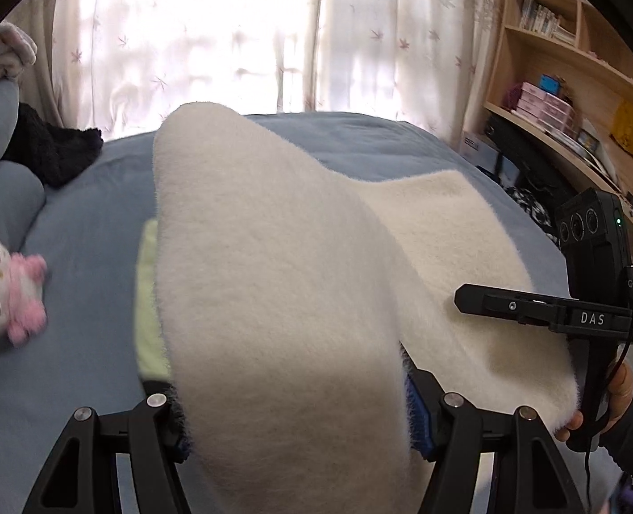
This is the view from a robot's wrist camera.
Looking at this photo, would you say point x=447, y=139 is nearer to the camera than the blue bed @ x=80, y=240?
=> No
How much further from the camera does point x=100, y=176 appear to be than point x=129, y=246?
=> Point x=100, y=176 is farther by 14.9 cm.
Quick one: depth of point x=387, y=118?
=> Roughly 117.7 cm from the viewpoint.
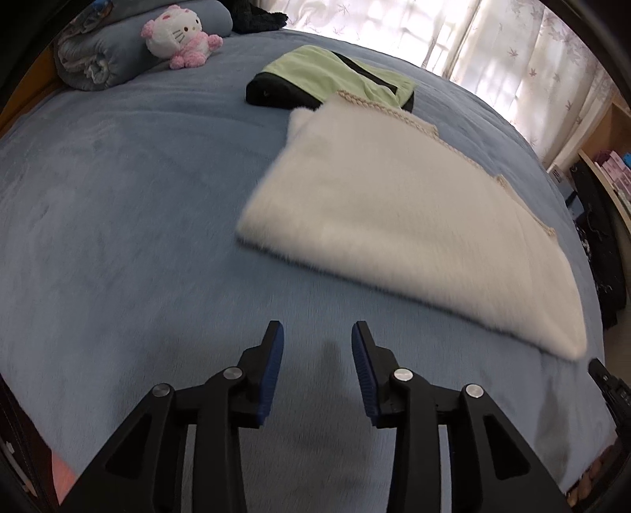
How much further from the camera does the blue bed cover @ x=118, y=220 appear to be than point x=381, y=390?
=> The blue bed cover @ x=118, y=220 is farther by 9.3 cm.
Quick one: depth of the fluffy white garment @ x=398, y=225?
=> Roughly 20.8 cm from the viewpoint.
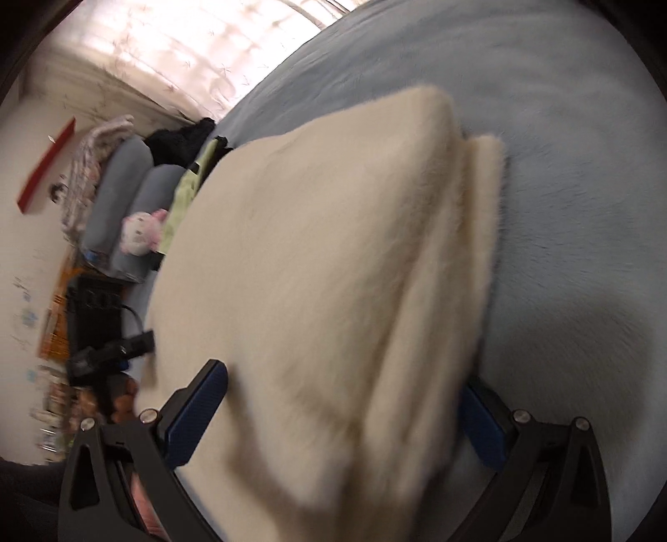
How much further from the camera does point x=266, y=131 appear to be than point x=448, y=454?
=> Point x=266, y=131 is farther by 31.5 cm.
Quick one: depth of point x=494, y=104?
=> Roughly 11.2 cm from the viewpoint.
